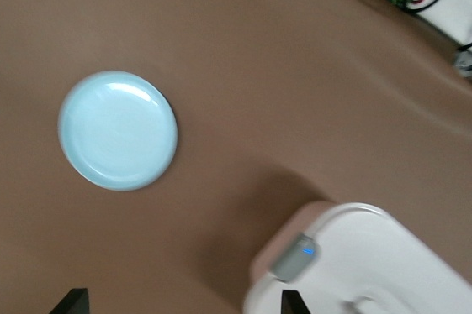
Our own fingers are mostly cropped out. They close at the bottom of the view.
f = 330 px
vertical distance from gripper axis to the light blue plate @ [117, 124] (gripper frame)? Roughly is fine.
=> Around 128 mm up, I think.
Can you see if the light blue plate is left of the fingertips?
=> yes
